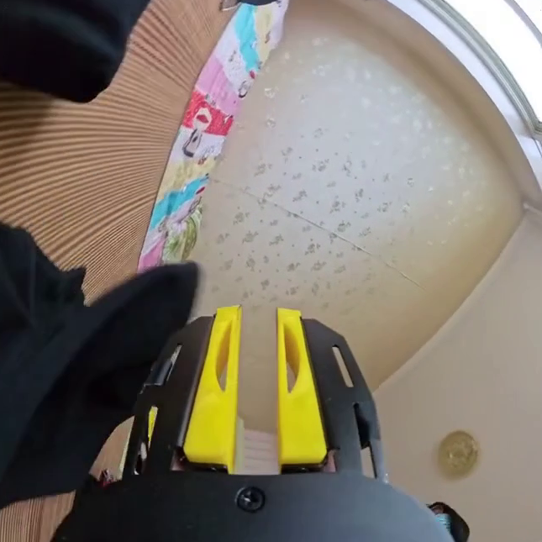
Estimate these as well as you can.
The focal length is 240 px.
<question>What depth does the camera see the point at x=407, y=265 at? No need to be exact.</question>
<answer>185 centimeters</answer>
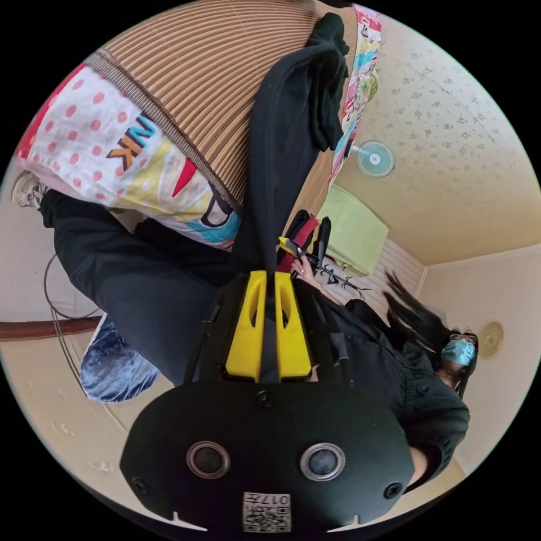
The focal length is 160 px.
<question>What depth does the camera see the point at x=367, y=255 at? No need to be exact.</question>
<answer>250 centimeters</answer>
